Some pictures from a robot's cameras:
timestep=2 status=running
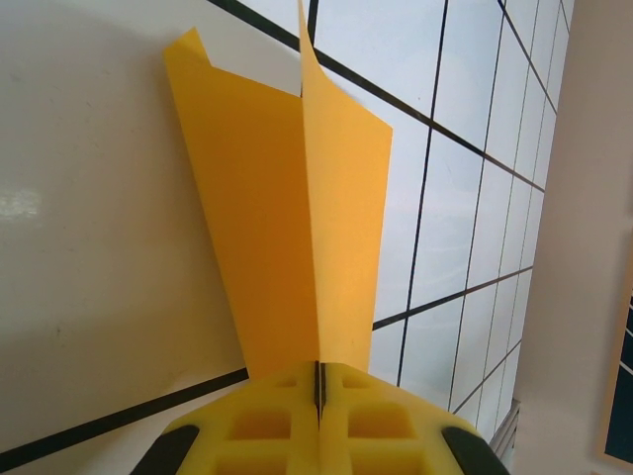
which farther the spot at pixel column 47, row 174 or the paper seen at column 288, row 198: the paper seen at column 288, row 198
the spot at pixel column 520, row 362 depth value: 58.9 cm
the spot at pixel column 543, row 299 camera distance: 56.7 cm
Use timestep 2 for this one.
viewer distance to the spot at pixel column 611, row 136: 51.3 cm
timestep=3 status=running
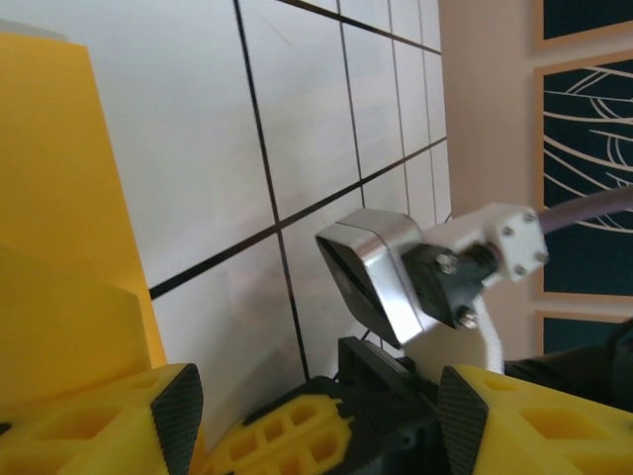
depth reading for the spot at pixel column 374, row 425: 12.4 cm
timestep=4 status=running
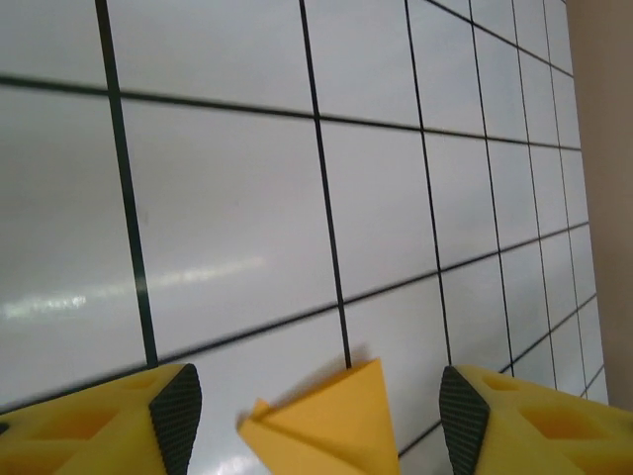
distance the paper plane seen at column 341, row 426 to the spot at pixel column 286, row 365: 4.5 cm
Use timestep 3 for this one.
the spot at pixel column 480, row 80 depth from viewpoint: 51.8 cm
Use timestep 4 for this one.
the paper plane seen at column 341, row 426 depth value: 19.5 cm
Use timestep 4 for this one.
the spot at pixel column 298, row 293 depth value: 19.1 cm
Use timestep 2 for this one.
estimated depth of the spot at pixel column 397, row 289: 19.4 cm
